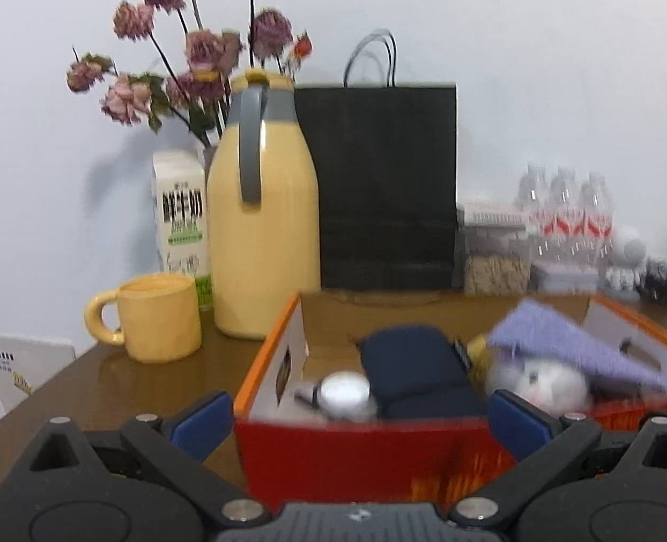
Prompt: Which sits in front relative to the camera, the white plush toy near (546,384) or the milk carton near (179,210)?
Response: Depth-wise, of the white plush toy near (546,384) and the milk carton near (179,210), the nearer is the white plush toy.

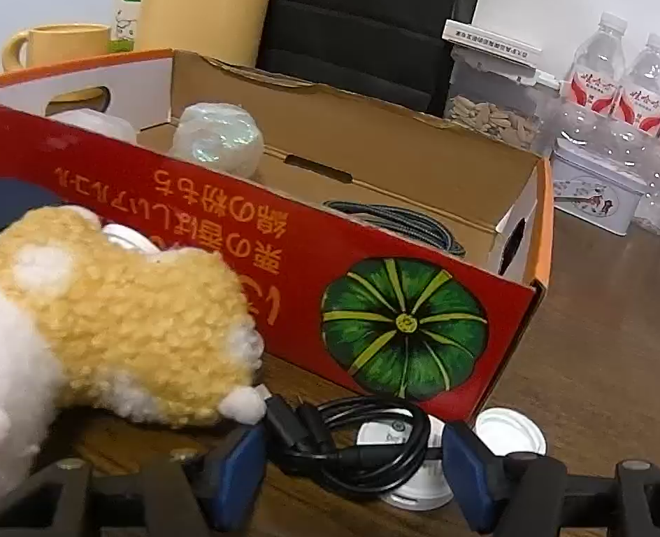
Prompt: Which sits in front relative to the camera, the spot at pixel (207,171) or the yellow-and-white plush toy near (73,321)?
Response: Depth-wise, of the spot at pixel (207,171) and the yellow-and-white plush toy near (73,321), the nearer is the yellow-and-white plush toy near (73,321).

